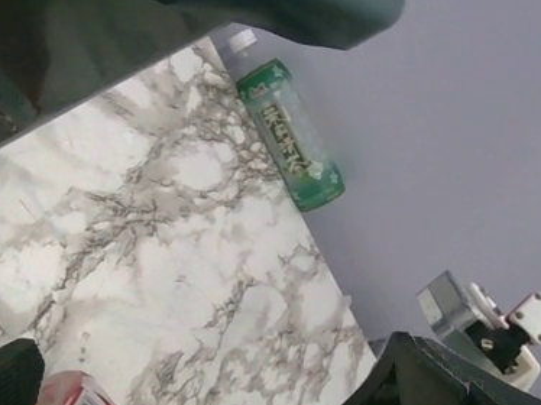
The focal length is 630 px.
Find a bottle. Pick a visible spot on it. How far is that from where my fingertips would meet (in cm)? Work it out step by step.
Where the fingertips would meet: at (216, 350), depth ≈ 14.9 cm
Bottle: at (274, 101), depth ≈ 71.1 cm
Ahead = object depth − fingertip depth = 71.1 − 14.9 = 56.2 cm
Right of the fingertips ≈ 3.8 cm
Down from the fingertips ≈ -21.2 cm
Total distance = √(ahead² + right² + down²) = √(56.2² + 3.8² + (-21.2)²) = 60.2 cm
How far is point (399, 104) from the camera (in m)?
0.713
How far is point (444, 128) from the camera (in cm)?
70.4
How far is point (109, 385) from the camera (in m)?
0.470
